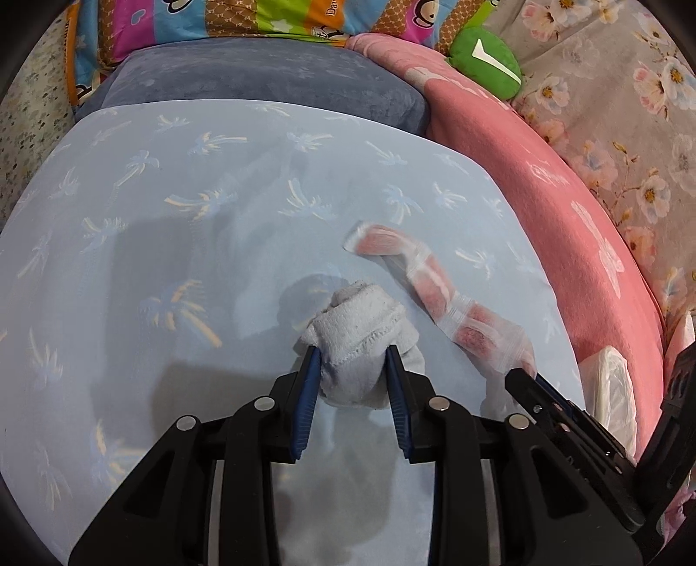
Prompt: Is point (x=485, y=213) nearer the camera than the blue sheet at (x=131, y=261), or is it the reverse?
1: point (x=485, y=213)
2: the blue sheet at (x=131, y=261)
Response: 2

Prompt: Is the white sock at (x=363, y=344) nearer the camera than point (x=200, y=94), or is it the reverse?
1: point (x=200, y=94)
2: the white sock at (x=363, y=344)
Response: 2

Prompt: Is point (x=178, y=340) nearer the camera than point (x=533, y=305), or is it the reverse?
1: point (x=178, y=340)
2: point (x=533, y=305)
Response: 1

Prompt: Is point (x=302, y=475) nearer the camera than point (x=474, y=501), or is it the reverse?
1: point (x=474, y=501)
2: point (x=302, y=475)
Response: 1

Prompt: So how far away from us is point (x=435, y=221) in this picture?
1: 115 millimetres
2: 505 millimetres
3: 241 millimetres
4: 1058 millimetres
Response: 3

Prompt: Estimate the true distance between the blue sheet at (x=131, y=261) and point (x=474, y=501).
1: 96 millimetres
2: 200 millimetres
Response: 2

